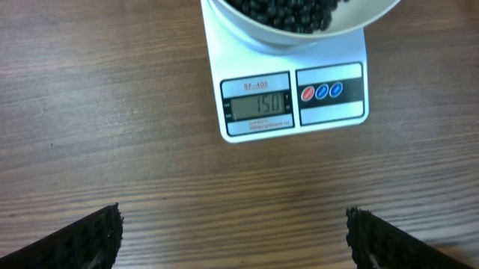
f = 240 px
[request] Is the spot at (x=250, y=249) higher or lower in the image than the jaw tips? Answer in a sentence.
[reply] The spot at (x=250, y=249) is lower in the image.
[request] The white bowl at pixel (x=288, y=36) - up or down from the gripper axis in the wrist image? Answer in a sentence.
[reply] To line up on the white bowl at pixel (x=288, y=36), the camera view shows the gripper should go up.
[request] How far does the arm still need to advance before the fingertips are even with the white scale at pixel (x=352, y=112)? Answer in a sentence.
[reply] Counting only the direction the gripper points, the white scale at pixel (x=352, y=112) is ahead of the jaw tips by 15.9 centimeters.
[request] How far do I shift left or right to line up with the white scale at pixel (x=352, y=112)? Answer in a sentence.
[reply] The side offset from the fingertips to the white scale at pixel (x=352, y=112) works out to 11.3 centimeters right.
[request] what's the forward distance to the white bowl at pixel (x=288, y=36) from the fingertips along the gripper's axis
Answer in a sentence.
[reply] In the pointing direction, the distance still to close between the jaws and the white bowl at pixel (x=288, y=36) is 9.3 centimeters.
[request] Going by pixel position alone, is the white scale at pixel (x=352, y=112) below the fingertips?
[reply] No.
